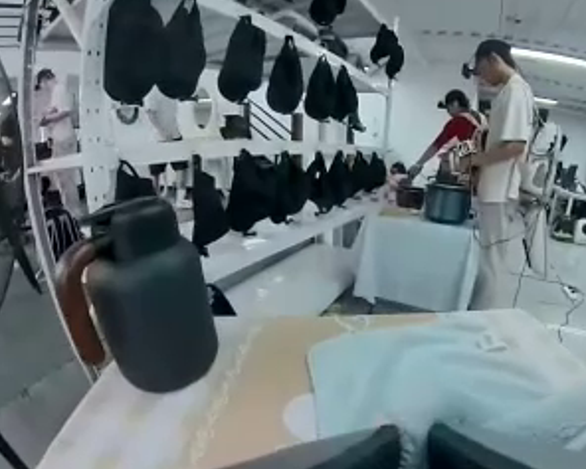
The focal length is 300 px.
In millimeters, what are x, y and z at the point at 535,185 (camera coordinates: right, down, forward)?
(1085, -275, 1078)

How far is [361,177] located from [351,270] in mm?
706

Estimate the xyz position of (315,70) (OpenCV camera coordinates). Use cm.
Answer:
(6.1, -70.6, 125.6)

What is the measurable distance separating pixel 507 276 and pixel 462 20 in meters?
3.705

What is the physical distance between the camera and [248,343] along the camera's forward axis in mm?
441

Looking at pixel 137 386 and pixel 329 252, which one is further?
pixel 329 252

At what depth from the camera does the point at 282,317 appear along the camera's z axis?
1.642ft

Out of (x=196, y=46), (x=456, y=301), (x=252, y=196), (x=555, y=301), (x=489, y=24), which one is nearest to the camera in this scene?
(x=196, y=46)

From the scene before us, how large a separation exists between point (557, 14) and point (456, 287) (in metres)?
3.509

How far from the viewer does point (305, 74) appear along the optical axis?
139.4cm

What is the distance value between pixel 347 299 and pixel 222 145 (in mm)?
1330

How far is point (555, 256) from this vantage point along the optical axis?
2682 millimetres

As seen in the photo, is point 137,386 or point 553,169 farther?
point 553,169

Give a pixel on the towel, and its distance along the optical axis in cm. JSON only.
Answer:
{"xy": [464, 378], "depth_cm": 28.9}

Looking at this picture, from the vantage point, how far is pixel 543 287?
1961 millimetres

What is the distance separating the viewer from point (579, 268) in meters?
2.300

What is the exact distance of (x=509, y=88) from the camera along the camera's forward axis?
3.594ft

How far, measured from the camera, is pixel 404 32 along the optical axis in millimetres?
3816
